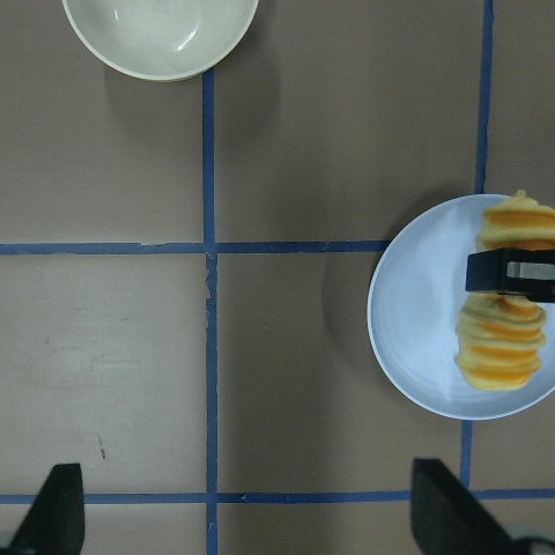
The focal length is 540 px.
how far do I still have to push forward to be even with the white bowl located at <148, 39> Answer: 32.4 centimetres.
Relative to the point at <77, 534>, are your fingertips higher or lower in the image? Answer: Higher.
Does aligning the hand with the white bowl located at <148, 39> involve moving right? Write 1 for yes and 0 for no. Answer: 0
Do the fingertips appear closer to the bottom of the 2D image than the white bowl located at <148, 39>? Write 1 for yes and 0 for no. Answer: 1.
